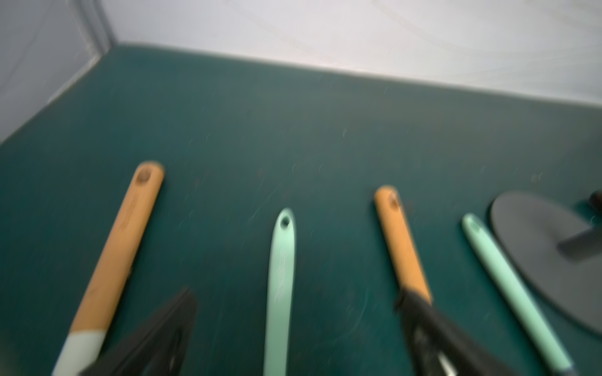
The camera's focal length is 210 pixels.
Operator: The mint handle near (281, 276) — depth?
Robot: Approximately 15.4 centimetres
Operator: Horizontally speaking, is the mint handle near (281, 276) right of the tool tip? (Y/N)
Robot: N
